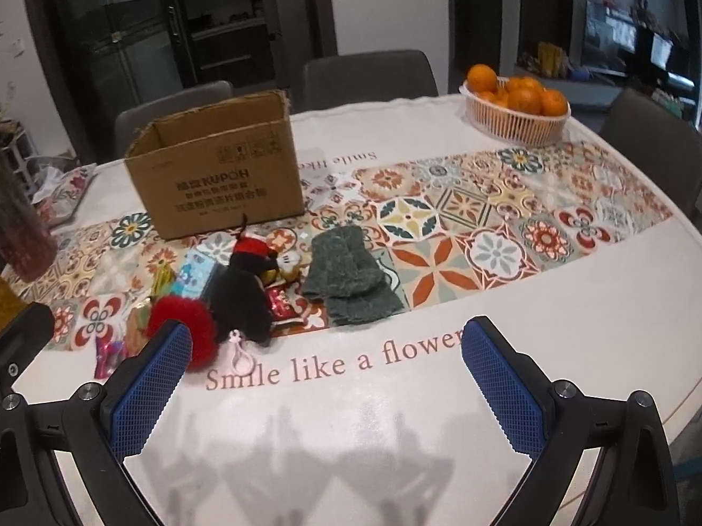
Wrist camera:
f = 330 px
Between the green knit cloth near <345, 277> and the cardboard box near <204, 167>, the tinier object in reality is the green knit cloth.
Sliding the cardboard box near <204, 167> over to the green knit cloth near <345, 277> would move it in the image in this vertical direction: down.
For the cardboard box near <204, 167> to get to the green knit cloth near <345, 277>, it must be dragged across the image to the right.
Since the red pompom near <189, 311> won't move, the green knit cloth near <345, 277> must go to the left in the image to meet it.
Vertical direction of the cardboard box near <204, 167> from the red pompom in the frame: up
